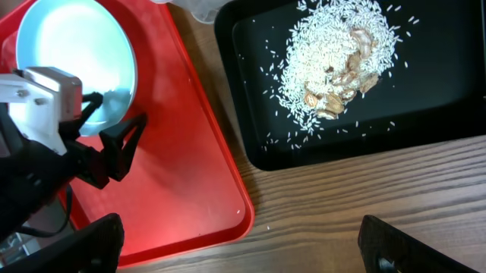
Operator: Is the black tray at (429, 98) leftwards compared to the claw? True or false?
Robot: false
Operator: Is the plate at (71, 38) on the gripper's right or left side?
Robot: Left!
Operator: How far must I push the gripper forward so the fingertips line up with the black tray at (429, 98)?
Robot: Close to 184 millimetres.
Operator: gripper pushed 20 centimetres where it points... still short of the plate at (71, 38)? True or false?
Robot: true
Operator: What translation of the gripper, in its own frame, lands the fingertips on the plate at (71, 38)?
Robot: You'd move 231 millimetres left, 54 millimetres up and 283 millimetres forward.
